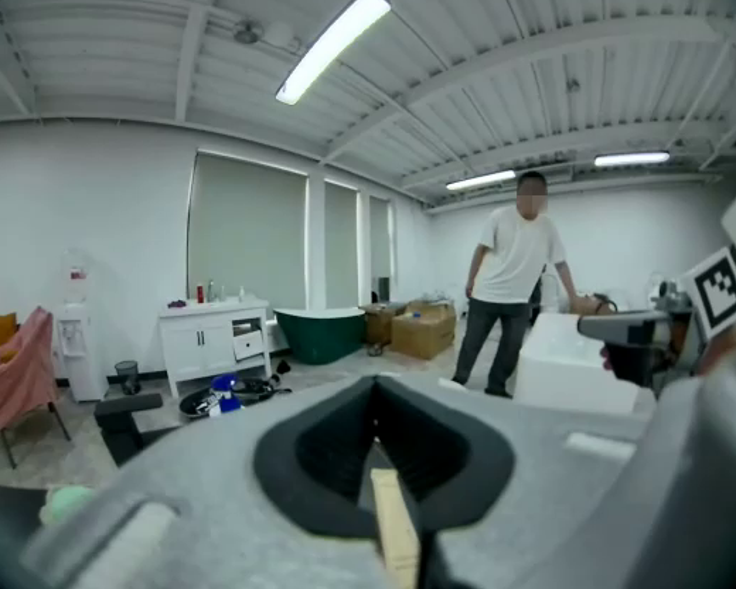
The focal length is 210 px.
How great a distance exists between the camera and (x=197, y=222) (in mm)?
1852

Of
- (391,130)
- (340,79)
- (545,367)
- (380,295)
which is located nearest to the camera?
(545,367)

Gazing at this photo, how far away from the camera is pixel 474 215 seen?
398.1 centimetres

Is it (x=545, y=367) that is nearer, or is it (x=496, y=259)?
(x=545, y=367)

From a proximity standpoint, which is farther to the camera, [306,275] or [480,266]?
[306,275]

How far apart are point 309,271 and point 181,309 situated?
1612 mm

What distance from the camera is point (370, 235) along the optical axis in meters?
3.617

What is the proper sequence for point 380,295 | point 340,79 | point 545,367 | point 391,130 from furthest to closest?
point 380,295 > point 391,130 > point 340,79 > point 545,367

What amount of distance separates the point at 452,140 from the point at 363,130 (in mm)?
1269

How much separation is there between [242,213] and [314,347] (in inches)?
69.84

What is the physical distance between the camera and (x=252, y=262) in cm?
233.8

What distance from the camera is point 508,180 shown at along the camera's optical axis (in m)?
3.078

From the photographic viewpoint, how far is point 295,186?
2.617 meters

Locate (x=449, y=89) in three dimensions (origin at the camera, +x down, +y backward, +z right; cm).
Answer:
(-170.1, -126.7, 69.7)

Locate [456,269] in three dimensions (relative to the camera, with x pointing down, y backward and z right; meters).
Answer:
(-0.515, -4.403, 1.911)

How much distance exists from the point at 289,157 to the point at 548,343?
3.366m

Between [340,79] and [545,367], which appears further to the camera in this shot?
[340,79]

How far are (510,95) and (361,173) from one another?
7.303ft

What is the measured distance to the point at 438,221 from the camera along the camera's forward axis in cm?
454.9

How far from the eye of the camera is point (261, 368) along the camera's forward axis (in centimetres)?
206.3

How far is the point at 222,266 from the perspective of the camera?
210.6 centimetres

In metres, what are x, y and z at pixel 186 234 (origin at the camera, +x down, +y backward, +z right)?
(-0.579, -1.749, -1.876)

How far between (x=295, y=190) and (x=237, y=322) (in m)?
1.878
